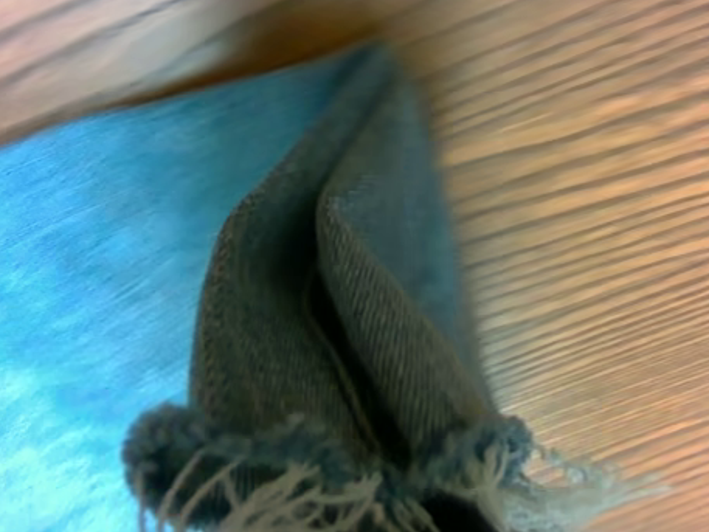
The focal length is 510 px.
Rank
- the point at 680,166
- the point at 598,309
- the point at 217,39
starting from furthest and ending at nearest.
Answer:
the point at 598,309 → the point at 680,166 → the point at 217,39

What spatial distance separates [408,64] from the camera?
0.135 metres

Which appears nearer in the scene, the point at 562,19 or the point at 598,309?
the point at 562,19

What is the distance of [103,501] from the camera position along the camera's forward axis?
0.678 ft

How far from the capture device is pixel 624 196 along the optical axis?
0.523 ft

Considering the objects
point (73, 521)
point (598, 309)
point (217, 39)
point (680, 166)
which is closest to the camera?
point (217, 39)

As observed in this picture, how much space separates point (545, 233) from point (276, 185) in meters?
0.092

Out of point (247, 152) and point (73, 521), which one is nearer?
point (247, 152)

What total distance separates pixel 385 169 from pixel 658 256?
112mm

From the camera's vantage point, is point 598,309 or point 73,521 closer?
point 598,309

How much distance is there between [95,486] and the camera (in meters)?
0.202

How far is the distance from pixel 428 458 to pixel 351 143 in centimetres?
8.3

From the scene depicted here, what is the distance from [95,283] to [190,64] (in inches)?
2.85

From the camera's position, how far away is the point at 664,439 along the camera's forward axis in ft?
0.740

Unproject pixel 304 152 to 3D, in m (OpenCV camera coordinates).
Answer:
(-0.012, -0.029, 0.132)

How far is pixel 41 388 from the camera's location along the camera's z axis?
0.176 m

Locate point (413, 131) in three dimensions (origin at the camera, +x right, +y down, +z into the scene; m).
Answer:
(0.017, -0.038, 0.140)

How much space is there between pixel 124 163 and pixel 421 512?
0.122m

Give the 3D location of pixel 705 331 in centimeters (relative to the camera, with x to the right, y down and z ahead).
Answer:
(14.4, 2.7, 19.3)

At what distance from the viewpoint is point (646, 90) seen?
0.469 ft

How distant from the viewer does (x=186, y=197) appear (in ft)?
0.485

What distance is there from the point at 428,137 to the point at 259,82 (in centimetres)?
4.9

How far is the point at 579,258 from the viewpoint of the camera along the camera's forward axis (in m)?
0.170
